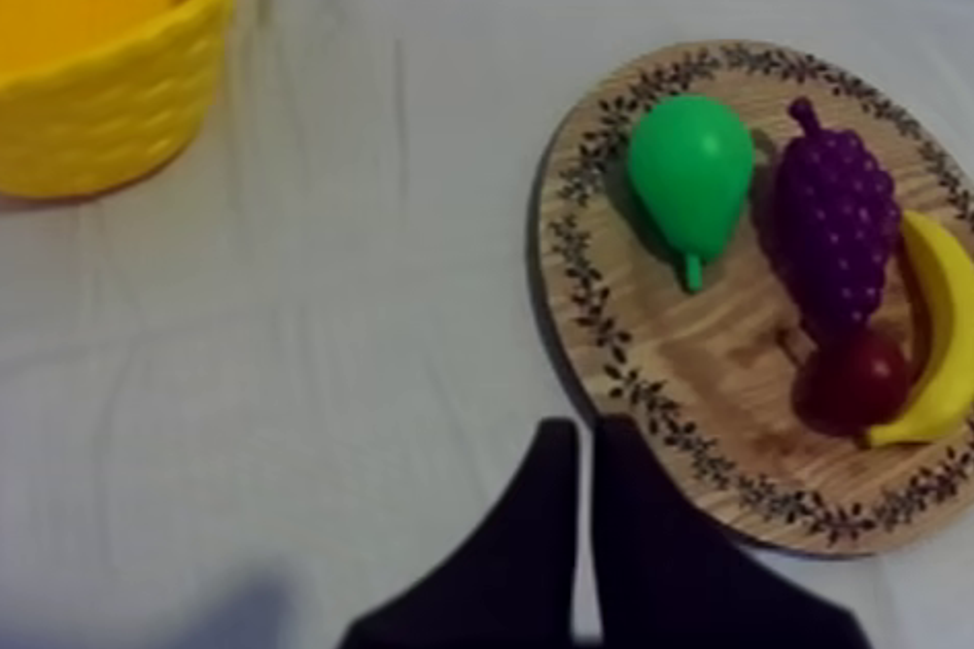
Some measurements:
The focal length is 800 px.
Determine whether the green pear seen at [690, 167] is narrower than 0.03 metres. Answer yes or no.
No.
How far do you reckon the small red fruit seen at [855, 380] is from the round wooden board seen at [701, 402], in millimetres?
Around 81 millimetres.
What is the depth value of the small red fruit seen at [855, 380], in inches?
Around 15.3 inches.
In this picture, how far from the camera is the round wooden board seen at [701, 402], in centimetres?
Around 40.5 centimetres.
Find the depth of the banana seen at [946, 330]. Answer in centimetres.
Around 42.8 centimetres.
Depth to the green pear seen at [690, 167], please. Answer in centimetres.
Around 40.1 centimetres.
